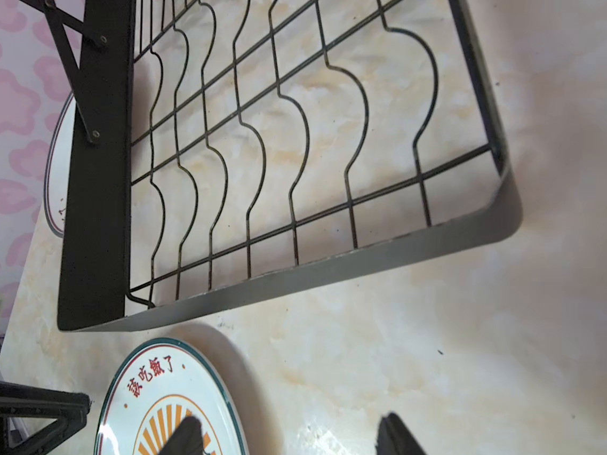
Operator: To slide the black dish rack at column 126, row 26 toward the centre of the photo, which side of it should you push on, left or right?
Robot: Left.
Operator: Suppose the cream plate at column 166, row 384 gets nudged to the left in the picture; would it end up more centred?
Robot: No.
